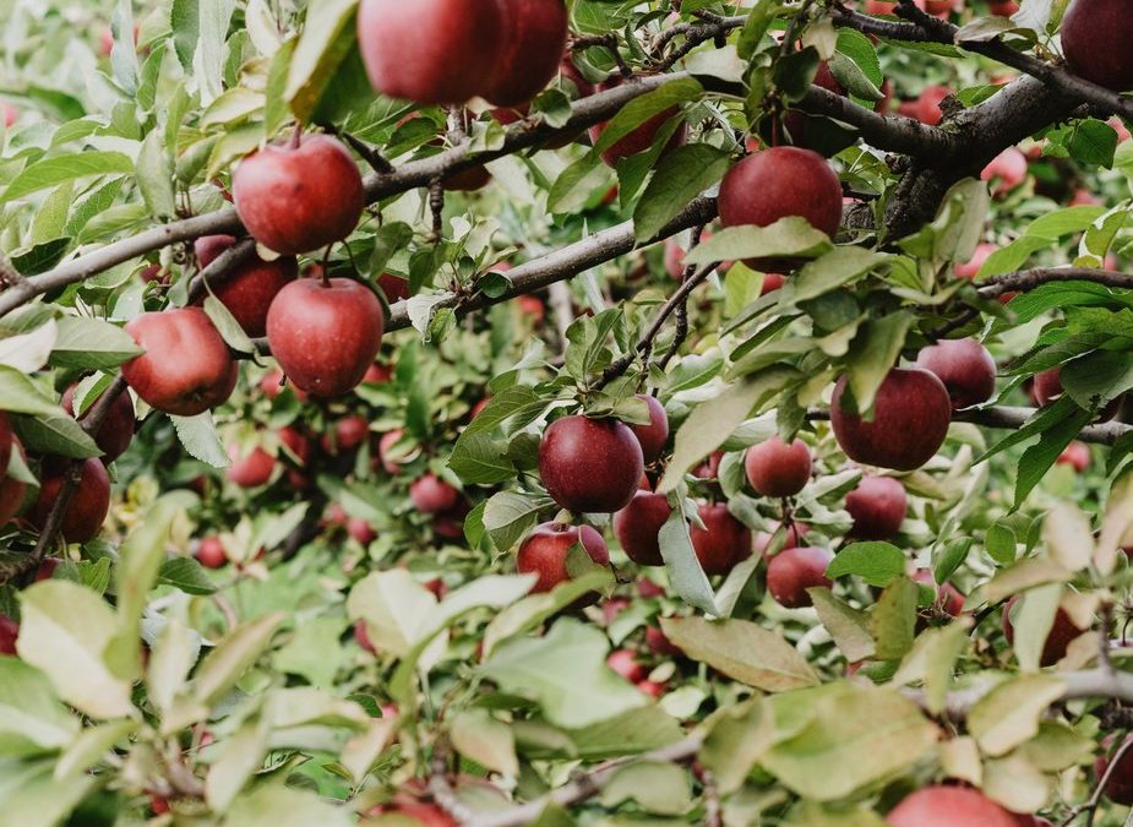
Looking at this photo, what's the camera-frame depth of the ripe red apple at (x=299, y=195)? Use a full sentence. The z-distance from the camera to the ripe red apple at (x=299, y=195) is 95 centimetres.
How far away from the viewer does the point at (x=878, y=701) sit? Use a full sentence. From where the picture was taken, the point at (x=878, y=701) is about 82 centimetres away.
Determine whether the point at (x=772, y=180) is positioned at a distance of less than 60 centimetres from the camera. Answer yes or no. No.
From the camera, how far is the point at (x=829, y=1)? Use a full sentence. Relative to the camera, the point at (x=829, y=1) sits at a depth of 106 centimetres.
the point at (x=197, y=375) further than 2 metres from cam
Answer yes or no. No.
